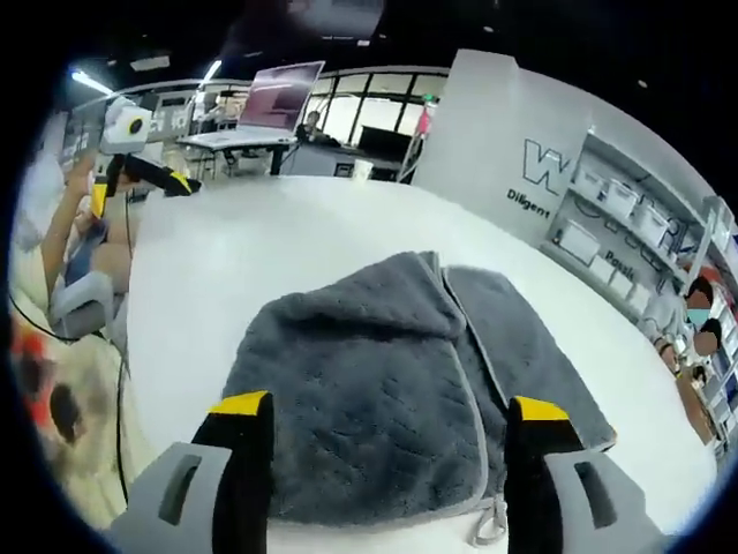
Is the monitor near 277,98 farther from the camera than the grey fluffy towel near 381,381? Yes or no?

Yes.

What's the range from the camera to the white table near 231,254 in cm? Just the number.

27.2

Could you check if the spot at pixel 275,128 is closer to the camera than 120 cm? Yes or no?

Yes.

